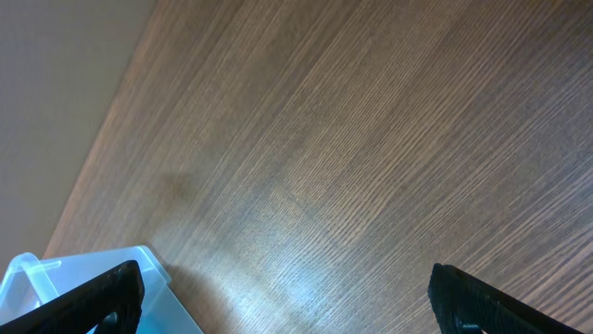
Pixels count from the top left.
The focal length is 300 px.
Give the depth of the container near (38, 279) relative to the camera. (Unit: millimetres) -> Roughly 284 mm.
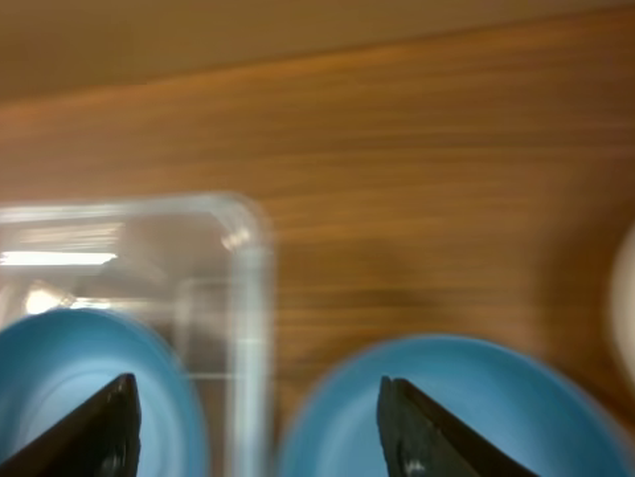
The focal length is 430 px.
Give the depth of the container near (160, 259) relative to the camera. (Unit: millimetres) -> Roughly 353 mm.
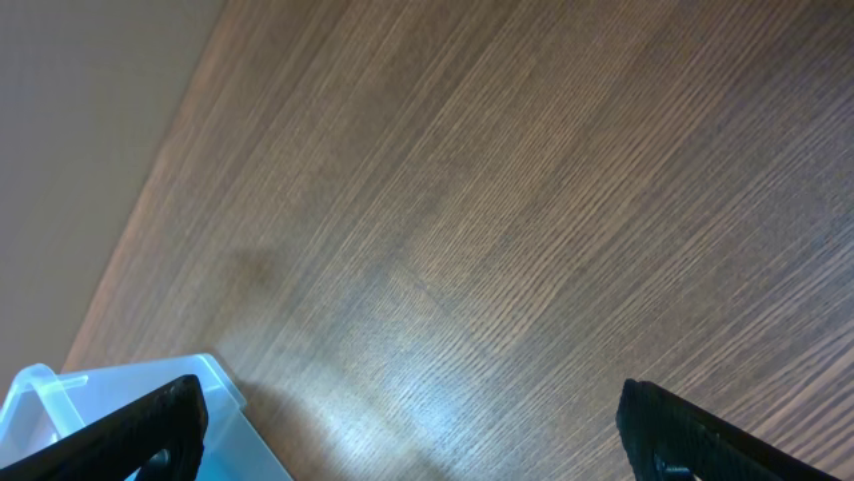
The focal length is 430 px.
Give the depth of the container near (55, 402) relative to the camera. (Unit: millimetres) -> Roughly 284 mm.
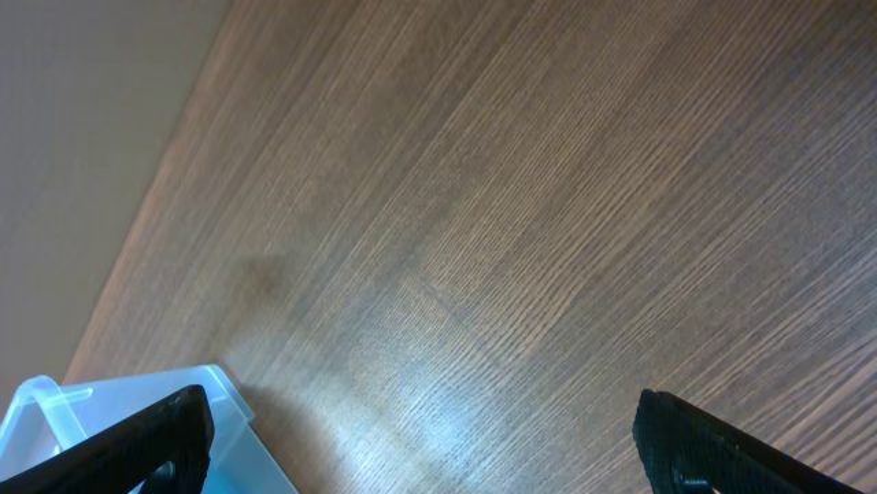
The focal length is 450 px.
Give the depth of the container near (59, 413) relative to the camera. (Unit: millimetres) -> Roughly 285 mm.
